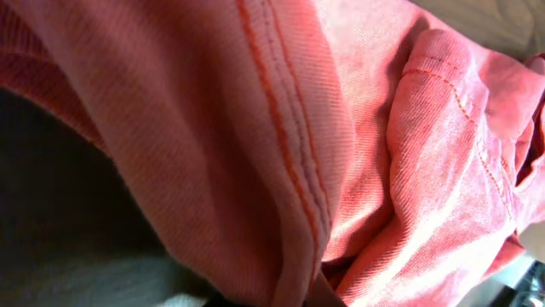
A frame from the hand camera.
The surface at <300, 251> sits 71 mm from the camera.
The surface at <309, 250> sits 71 mm from the camera.
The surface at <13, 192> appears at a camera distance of 54 mm.
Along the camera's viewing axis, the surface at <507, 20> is 180 mm out.
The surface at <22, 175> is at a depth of 54 mm.
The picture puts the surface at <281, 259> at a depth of 71 mm.
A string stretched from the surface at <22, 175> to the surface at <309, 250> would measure 65 mm.
